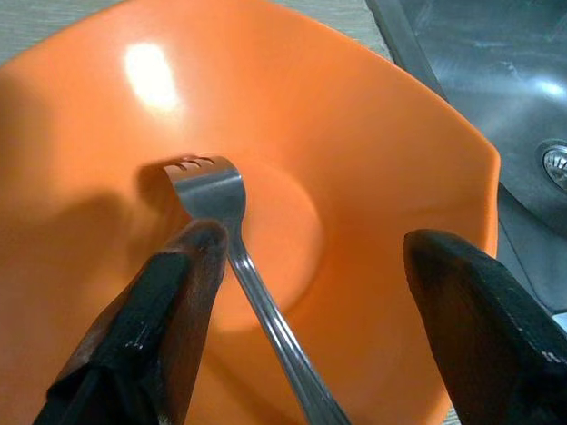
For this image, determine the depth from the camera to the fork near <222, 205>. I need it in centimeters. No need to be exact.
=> roughly 15 centimeters
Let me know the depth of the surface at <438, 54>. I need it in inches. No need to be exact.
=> roughly 19 inches
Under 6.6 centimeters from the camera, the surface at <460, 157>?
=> no
